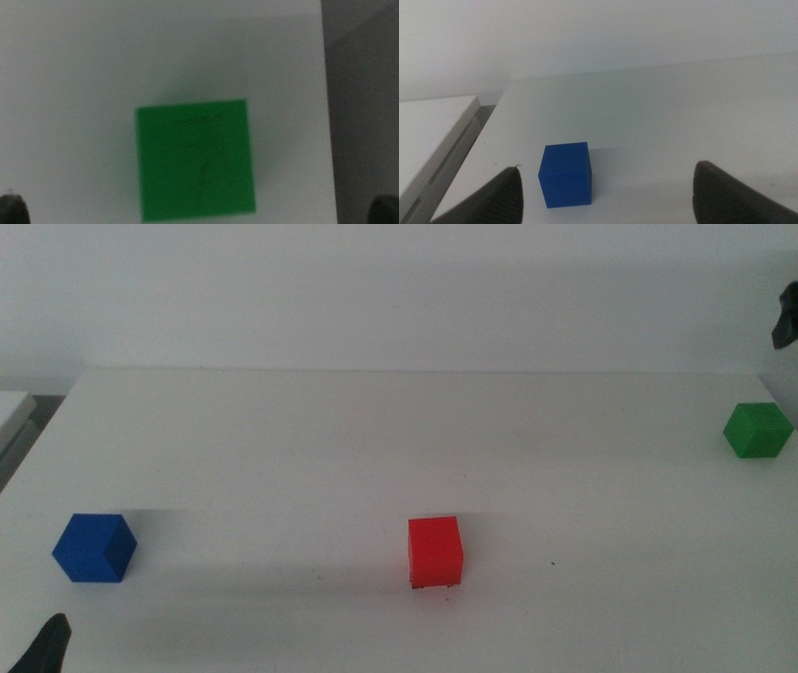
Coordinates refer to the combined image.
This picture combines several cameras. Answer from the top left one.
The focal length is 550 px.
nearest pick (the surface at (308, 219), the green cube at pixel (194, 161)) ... the green cube at pixel (194, 161)
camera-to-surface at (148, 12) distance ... 0.299m
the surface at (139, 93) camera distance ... 0.294m
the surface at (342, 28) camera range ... 0.578m
